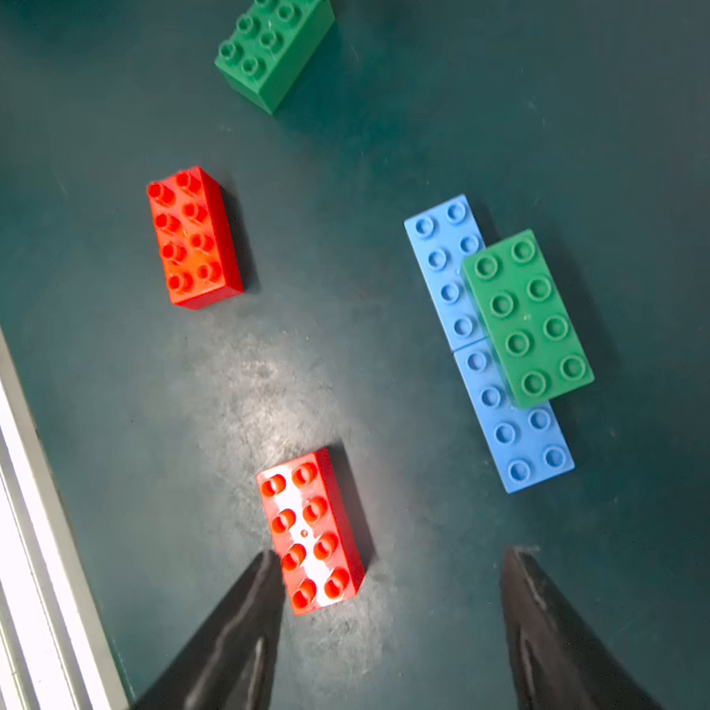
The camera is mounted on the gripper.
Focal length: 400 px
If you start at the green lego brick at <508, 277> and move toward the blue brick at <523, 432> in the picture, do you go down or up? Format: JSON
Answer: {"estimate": "down"}
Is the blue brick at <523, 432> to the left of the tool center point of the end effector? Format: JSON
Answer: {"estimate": false}
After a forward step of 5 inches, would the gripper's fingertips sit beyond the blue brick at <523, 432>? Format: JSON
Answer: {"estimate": true}
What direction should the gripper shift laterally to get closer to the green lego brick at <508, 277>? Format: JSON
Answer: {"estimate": "right"}
